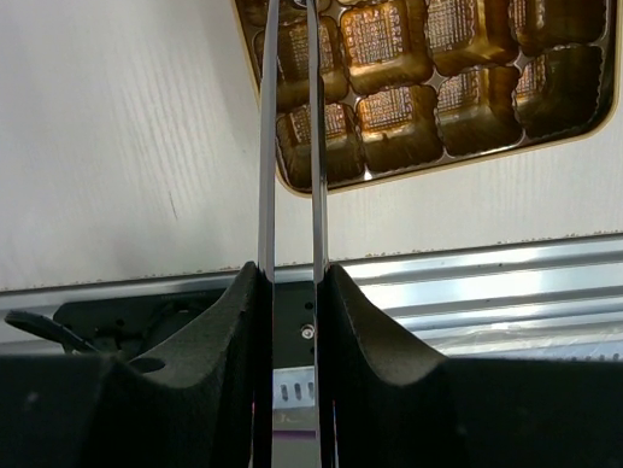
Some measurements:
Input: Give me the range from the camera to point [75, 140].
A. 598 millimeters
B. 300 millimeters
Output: B. 300 millimeters
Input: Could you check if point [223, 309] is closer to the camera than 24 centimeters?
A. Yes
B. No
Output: A. Yes
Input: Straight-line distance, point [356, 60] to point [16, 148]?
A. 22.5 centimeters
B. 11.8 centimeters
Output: A. 22.5 centimeters
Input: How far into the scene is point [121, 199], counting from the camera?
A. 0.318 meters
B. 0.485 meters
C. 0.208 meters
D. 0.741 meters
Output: A. 0.318 meters
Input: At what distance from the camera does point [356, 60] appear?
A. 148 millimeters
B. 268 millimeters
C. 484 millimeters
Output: B. 268 millimeters
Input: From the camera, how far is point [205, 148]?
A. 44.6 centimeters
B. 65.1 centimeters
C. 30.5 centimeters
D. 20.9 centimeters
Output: C. 30.5 centimeters
